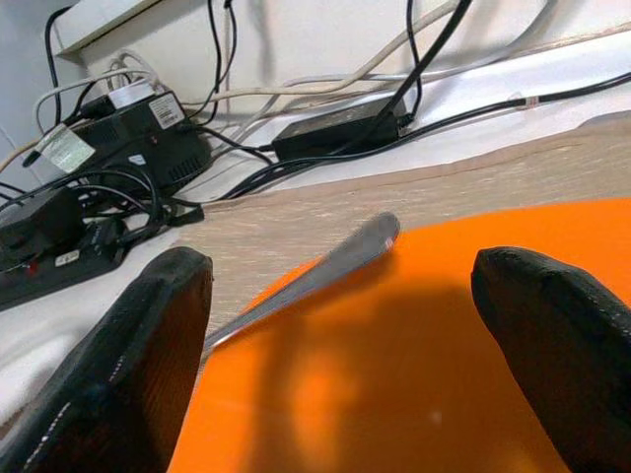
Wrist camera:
Give the depth of the point at (240, 55) relative to the camera.
1. 0.462 m 2. 0.053 m 3. 0.109 m 4. 0.225 m
=> 1.
Give the depth of the point at (587, 131) relative to the camera.
1. 0.133 m 2. 0.498 m 3. 0.257 m
=> 3.
Give the depth of the point at (530, 167) relative to the camera.
1. 0.985 m 2. 0.234 m 3. 0.114 m 4. 0.480 m
=> 2.
Give the depth of the point at (223, 318) relative to the camera.
1. 0.221 m 2. 0.052 m 3. 0.107 m
=> 1.
Give the depth of the point at (80, 318) relative to the camera.
1. 0.634 m 2. 0.136 m 3. 0.293 m
=> 3.
